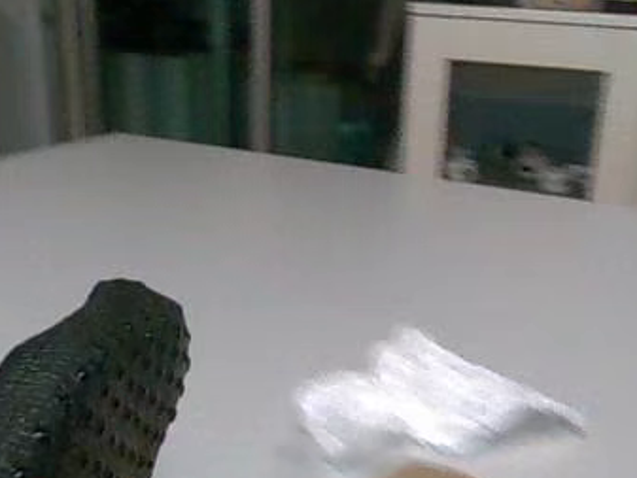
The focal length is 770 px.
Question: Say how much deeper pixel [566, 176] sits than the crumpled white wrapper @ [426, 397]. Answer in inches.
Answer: about 28 inches

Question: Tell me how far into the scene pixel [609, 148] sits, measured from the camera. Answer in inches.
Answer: about 40 inches

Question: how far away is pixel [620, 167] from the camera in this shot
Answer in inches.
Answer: about 40 inches

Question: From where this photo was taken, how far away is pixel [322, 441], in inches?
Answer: about 13 inches

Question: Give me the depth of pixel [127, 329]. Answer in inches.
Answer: about 3 inches

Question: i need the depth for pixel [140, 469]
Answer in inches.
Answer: about 3 inches

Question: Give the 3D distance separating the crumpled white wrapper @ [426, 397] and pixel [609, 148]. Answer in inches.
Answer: about 30 inches

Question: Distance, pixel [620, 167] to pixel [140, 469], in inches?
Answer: about 41 inches

